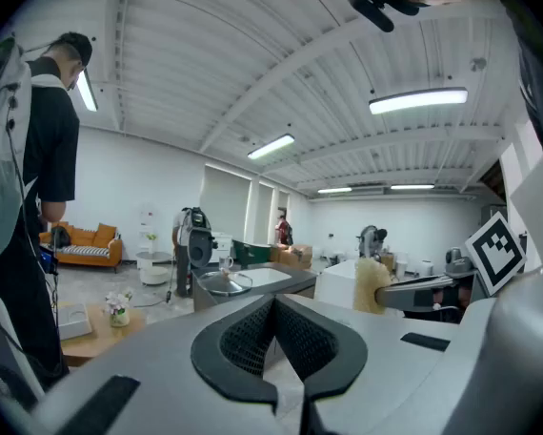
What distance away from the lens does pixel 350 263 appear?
2439mm

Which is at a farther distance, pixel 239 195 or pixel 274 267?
pixel 239 195

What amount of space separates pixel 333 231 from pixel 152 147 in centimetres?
607.7

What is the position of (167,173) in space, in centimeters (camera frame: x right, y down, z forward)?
(-231.0, -100.3, 275.0)

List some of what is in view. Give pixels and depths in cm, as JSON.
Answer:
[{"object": "lid", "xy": [225, 282], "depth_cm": 72.1}]

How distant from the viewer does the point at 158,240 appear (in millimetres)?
2617

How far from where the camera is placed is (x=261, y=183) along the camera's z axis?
4.709m

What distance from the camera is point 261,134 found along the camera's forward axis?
2.656 m

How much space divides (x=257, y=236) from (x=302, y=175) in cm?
244.5

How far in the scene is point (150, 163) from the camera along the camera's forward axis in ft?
8.170

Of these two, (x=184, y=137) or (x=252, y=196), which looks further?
(x=252, y=196)

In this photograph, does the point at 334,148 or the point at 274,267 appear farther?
the point at 334,148

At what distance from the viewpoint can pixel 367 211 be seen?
4518 millimetres

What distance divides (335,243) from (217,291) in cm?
533.0

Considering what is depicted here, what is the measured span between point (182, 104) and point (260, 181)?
122.72 inches

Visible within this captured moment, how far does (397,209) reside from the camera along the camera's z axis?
383.4cm

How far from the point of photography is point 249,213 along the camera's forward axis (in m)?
4.368

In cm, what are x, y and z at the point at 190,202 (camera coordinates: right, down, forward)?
(-192.0, -36.0, 314.9)
